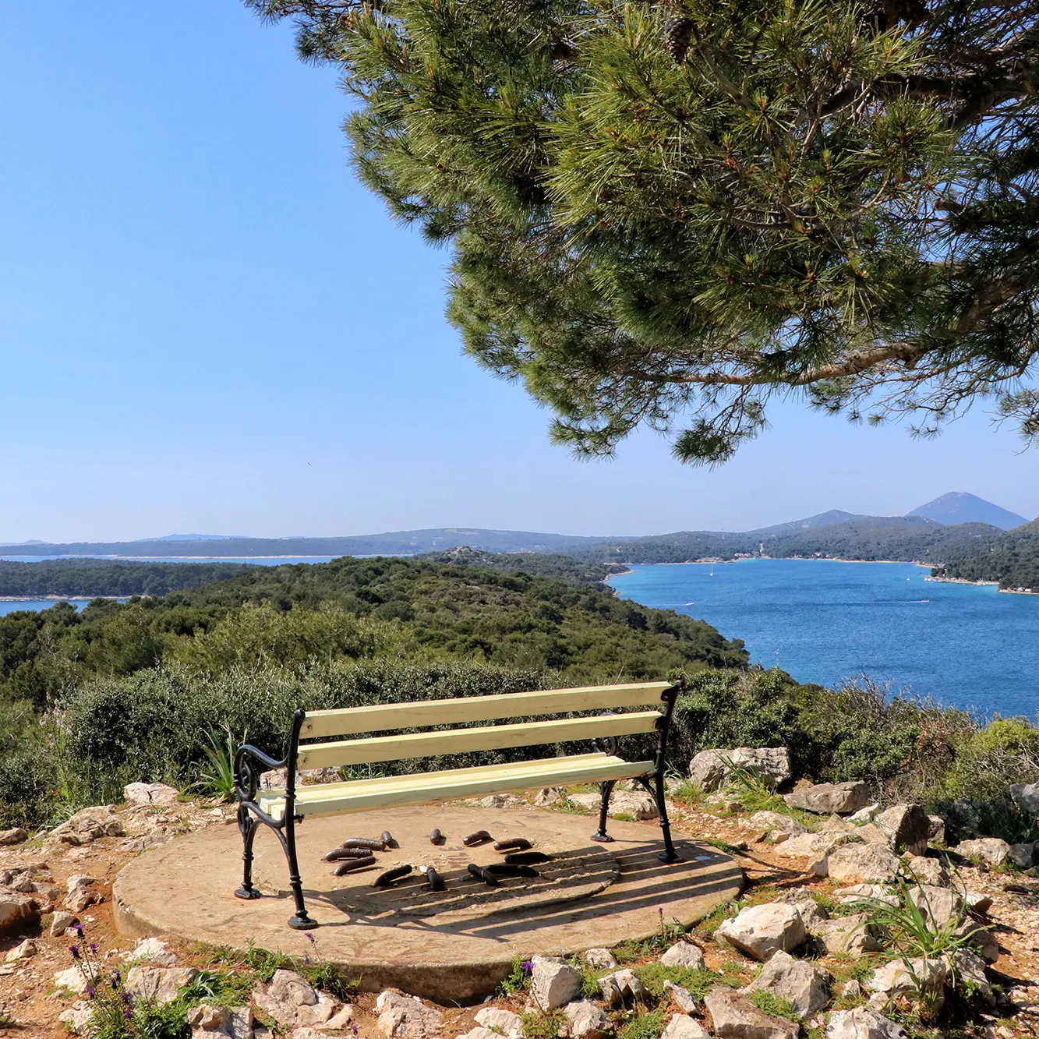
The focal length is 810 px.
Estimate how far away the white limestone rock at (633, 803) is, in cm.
473.0
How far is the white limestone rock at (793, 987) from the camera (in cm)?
259.6
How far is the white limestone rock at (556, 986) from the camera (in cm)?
263.7
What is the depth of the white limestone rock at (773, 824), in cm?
437.1
